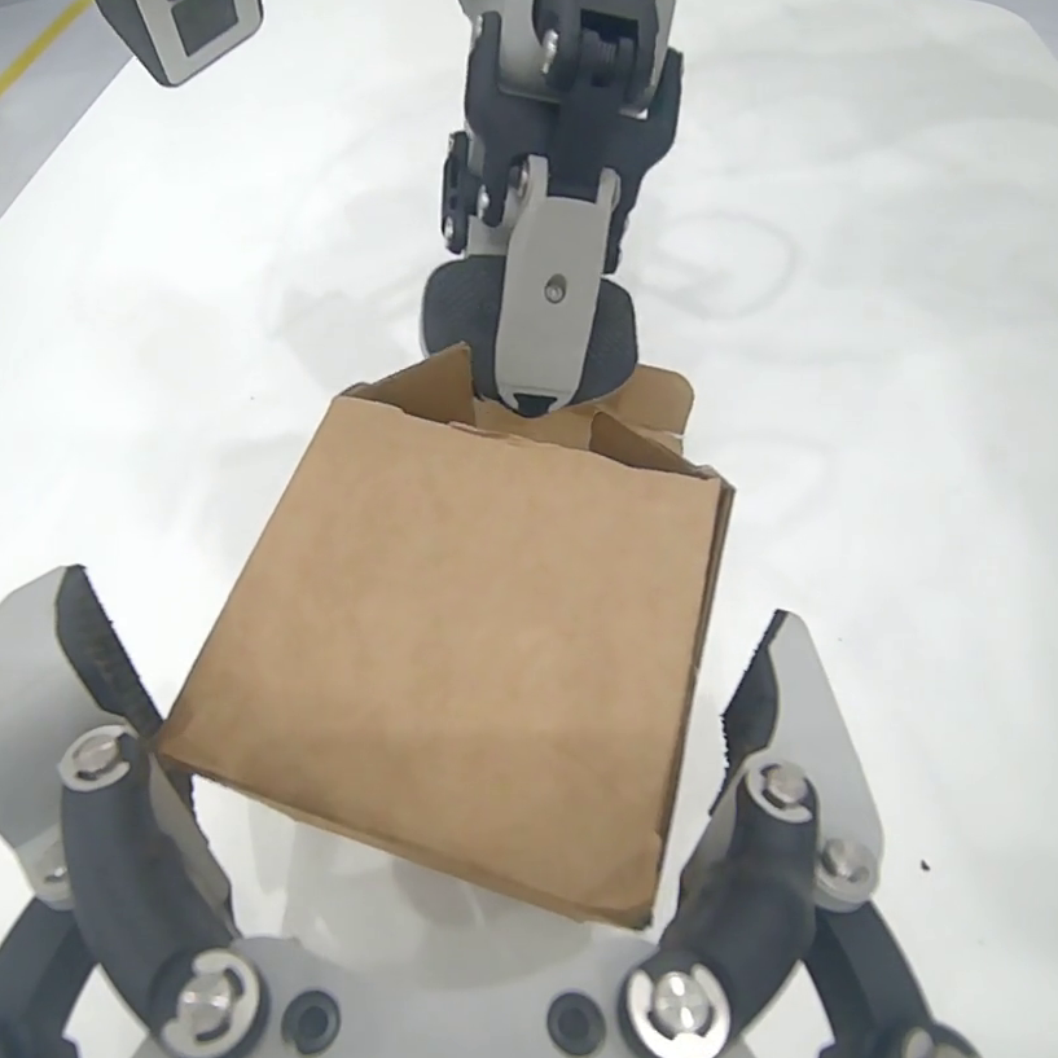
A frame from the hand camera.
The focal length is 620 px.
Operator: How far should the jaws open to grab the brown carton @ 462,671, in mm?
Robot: about 79 millimeters
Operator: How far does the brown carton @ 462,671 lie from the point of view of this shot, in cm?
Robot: about 9.8 centimeters
